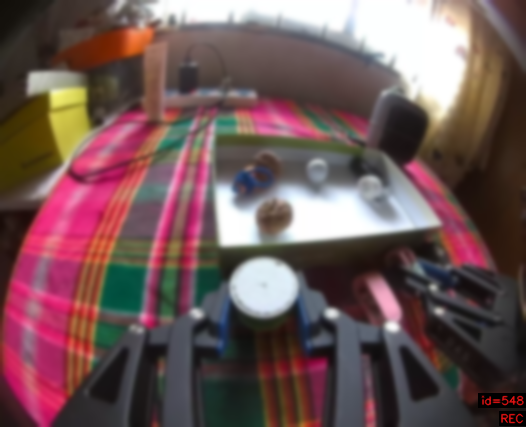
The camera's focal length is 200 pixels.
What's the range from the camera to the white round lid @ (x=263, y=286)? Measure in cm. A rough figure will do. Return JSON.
{"value_cm": 10}
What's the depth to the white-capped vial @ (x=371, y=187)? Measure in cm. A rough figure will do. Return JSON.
{"value_cm": 20}
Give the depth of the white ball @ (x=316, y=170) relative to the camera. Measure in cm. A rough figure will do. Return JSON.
{"value_cm": 21}
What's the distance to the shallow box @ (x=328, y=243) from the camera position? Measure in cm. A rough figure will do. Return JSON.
{"value_cm": 12}
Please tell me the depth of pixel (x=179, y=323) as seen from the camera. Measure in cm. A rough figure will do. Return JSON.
{"value_cm": 7}
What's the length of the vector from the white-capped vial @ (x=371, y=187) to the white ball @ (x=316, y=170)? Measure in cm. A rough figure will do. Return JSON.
{"value_cm": 7}
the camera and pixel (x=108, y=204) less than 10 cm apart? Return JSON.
{"value": false}
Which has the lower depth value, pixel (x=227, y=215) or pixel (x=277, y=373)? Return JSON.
{"value": "pixel (x=277, y=373)"}
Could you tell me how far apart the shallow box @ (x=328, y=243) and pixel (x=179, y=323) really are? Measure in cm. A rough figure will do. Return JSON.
{"value_cm": 10}
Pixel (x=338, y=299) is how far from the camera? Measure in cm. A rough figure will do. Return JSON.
{"value_cm": 14}
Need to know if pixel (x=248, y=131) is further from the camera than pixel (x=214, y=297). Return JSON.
{"value": true}
